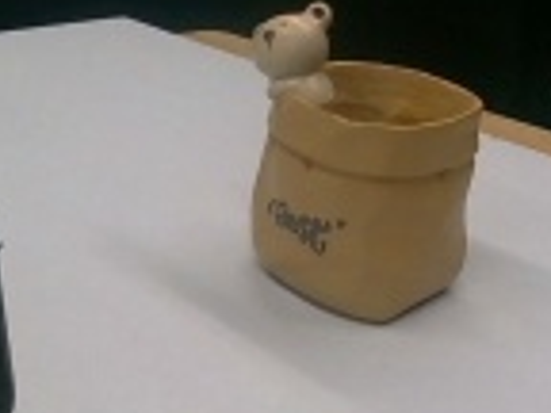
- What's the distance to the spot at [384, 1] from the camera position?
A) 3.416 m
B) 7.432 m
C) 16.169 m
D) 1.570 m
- D)
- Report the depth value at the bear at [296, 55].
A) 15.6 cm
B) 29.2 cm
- B)
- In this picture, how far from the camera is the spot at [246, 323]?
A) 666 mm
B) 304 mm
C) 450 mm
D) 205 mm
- B)
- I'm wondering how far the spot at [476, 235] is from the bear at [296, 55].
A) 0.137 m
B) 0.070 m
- A)
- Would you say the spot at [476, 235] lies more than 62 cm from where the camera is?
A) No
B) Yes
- A)
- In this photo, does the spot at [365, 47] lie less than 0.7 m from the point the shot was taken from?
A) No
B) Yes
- A)
